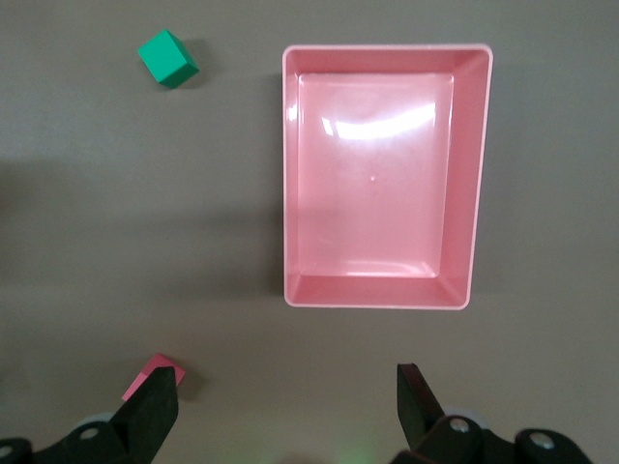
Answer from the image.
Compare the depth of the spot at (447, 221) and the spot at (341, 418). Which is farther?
the spot at (341, 418)

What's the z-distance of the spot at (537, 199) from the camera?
551 mm

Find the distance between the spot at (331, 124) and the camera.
541 mm

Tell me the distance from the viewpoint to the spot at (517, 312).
591 mm

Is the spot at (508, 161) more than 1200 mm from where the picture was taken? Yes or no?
no

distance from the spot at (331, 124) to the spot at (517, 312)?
416 mm

